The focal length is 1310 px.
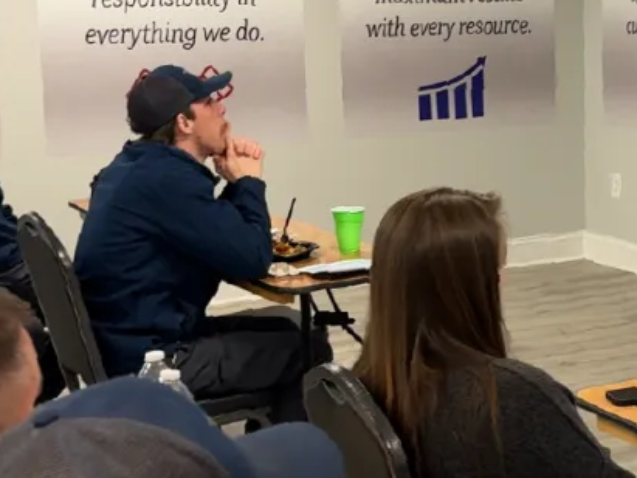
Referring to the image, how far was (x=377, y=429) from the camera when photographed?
1.92 metres

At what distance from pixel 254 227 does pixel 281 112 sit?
119 inches

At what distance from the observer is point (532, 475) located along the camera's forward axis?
1.88m

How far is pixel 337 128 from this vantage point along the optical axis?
22.2ft

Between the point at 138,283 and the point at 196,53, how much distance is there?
2.97 m

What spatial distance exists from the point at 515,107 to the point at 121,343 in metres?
4.08

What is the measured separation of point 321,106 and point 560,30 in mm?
1543

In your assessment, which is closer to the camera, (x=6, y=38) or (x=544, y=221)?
(x=6, y=38)

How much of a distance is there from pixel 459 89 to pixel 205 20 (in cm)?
152

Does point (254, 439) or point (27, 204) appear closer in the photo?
point (254, 439)

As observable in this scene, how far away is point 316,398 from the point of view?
2.15m

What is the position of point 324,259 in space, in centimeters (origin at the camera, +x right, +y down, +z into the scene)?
(2, 6, 397)

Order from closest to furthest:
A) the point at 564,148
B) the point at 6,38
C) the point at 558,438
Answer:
the point at 558,438, the point at 6,38, the point at 564,148

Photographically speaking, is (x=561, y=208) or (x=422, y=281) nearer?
(x=422, y=281)

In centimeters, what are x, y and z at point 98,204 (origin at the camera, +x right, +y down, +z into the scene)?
(-60, -10, 361)

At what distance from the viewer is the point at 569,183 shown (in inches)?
292

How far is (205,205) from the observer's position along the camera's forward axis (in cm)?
353

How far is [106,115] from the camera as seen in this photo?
625 cm

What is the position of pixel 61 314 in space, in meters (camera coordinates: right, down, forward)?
(-0.69, 0.20, 3.56)

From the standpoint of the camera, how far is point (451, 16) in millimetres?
6980

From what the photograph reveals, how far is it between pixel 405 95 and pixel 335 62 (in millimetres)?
455

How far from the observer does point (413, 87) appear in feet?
22.8

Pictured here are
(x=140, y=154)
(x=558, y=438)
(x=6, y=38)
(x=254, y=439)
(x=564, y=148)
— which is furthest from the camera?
(x=564, y=148)
